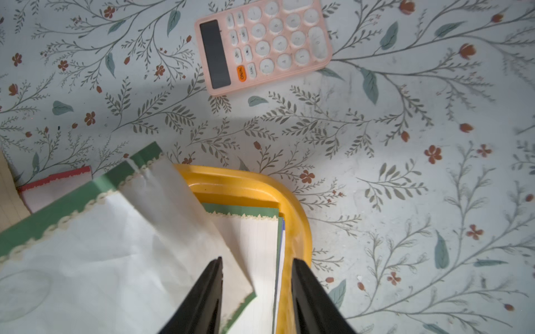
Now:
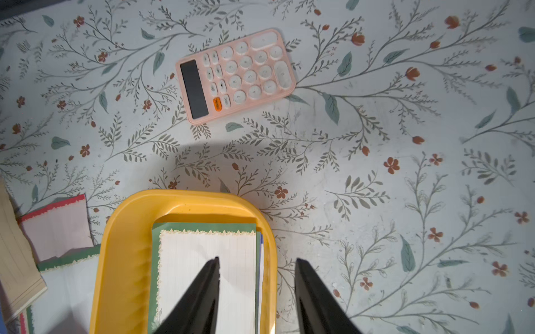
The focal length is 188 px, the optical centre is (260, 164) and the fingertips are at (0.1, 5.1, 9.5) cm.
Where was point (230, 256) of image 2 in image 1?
[249, 241]
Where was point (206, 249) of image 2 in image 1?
[223, 233]
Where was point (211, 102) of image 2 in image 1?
[234, 70]
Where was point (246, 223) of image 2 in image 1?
[268, 208]
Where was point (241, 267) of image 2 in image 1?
[261, 253]
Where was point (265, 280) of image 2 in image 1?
[285, 268]
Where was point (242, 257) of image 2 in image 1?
[262, 242]
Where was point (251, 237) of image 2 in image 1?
[272, 222]
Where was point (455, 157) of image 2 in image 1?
[506, 149]
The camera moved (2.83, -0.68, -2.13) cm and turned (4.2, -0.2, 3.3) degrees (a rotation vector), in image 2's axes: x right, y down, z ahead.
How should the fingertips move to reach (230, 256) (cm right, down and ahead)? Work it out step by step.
In image 1: (249, 241)
Lens distortion: small
Corrected for the turn = (249, 241) rotated by (-4.2, 0.2, -3.3) degrees = (254, 258)
Parallax in x = 254 − 230 = 24 px
Pixels from centre = 254 − 260 = -6 px
Depth = (focal length × move right − pixels from centre × move ahead) ÷ parallax = (188 × 2.83 − (-6) × (-2.13)) ÷ 24 = (532.04 − 12.78) ÷ 24 = 519.26 ÷ 24 = 21.6 cm
Right of the camera ≈ -3.4 cm
Down from the camera ≈ 9.9 cm
Offset = (right, down, depth) − fingertips = (-3.4, 9.9, 21.6) − (0.1, 5.1, 9.5) = (-3.5, 4.8, 12.1) cm
Between the fingers? no
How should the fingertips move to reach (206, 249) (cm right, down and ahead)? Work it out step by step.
In image 1: (223, 233)
Lens distortion: small
Corrected for the turn = (223, 233) rotated by (-4.2, 0.2, -3.3) degrees = (227, 251)
Parallax in x = 227 − 206 = 21 px
Pixels from centre = 227 − 260 = -33 px
Depth = (focal length × move right − pixels from centre × move ahead) ÷ parallax = (188 × 2.83 − (-33) × (-2.13)) ÷ 21 = (532.04 − 70.29) ÷ 21 = 461.75 ÷ 21 = 22.0 cm
Right of the camera ≈ -6.3 cm
Down from the camera ≈ 9.3 cm
Offset = (right, down, depth) − fingertips = (-6.3, 9.3, 22.0) − (0.1, 5.1, 9.5) = (-6.4, 4.2, 12.5) cm
Between the fingers? no
